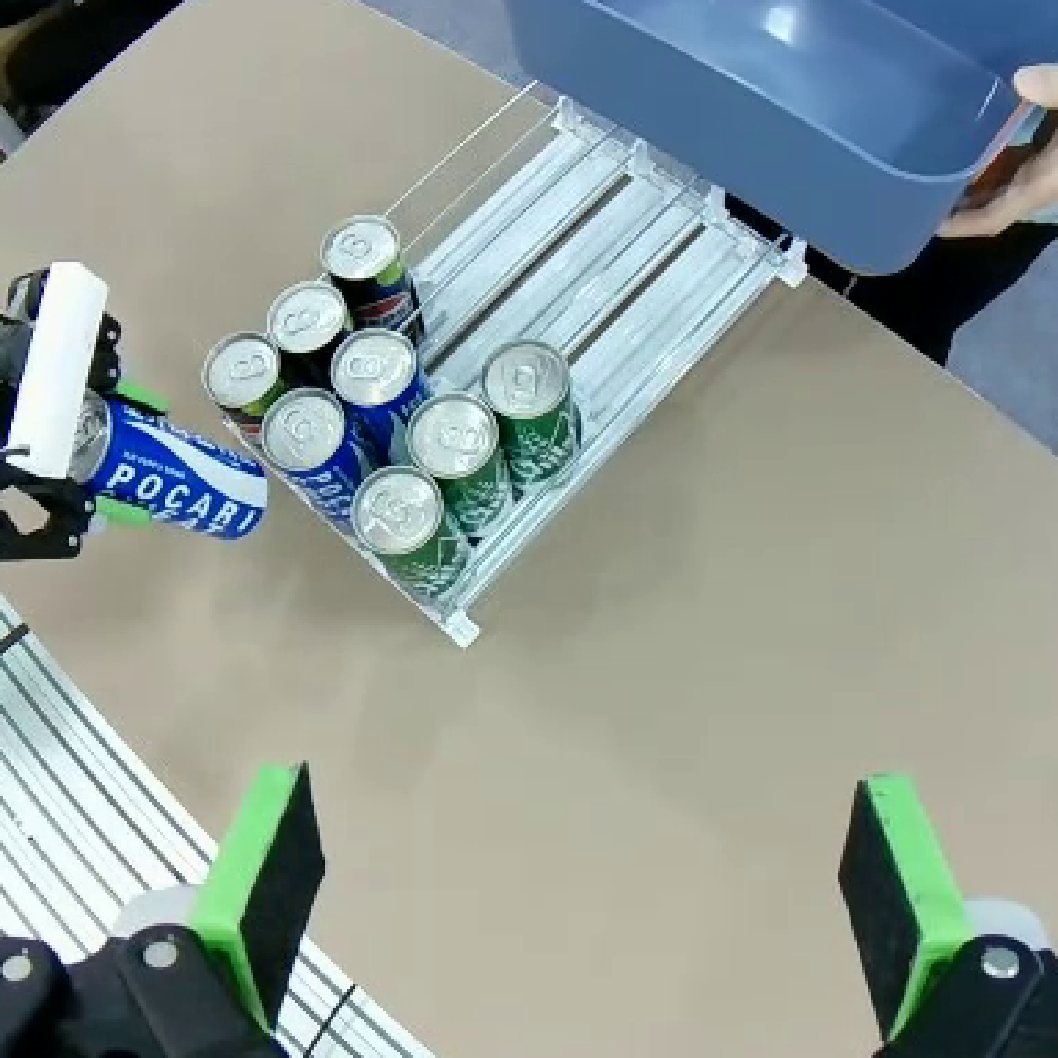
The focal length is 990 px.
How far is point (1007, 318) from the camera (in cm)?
166.8
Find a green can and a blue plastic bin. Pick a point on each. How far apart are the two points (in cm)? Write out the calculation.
Green can: pixel (406, 527), depth ≈ 53.7 cm
Blue plastic bin: pixel (792, 26), depth ≈ 54.0 cm
Gap across the image ≈ 37.7 cm
Depth gap = 54.0 - 53.7 = 0.3 cm
Total distance = sqrt(gap across the image^2 + depth gap^2) = sqrt(37.7^2 + 0.3^2) = 37.7 cm
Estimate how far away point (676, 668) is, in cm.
64.3
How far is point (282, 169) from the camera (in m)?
0.791
